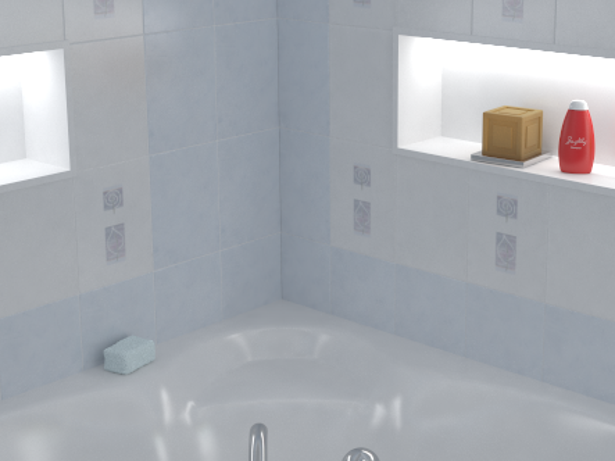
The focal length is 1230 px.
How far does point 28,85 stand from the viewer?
3260 millimetres

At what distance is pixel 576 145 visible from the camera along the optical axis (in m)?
3.09

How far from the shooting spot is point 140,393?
3.30 m

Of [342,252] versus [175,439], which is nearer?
[175,439]

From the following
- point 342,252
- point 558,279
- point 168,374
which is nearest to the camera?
point 558,279

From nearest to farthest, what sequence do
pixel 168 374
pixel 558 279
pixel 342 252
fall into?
1. pixel 558 279
2. pixel 168 374
3. pixel 342 252

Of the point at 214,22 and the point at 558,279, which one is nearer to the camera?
the point at 558,279

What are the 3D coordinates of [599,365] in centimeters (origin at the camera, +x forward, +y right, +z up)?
(312, 74, -34)

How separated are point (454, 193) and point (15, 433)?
1.29 meters

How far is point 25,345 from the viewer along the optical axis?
3.22 metres

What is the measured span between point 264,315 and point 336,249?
12.0 inches

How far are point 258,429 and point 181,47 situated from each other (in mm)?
1268

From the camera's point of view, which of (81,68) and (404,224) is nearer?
(81,68)

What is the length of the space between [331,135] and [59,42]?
87 cm

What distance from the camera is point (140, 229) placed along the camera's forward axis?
3426 mm

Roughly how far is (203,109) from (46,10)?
60cm

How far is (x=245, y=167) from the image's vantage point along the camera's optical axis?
3.67 m

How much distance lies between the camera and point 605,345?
309 centimetres

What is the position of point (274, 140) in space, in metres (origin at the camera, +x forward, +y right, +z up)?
(3.74, -0.10, 0.27)

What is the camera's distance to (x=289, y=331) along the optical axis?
3.68 meters

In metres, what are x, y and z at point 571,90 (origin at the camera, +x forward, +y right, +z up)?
(3.22, 0.70, 0.37)

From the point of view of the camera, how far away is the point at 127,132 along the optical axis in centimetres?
332

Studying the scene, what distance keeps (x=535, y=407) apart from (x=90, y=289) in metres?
1.21
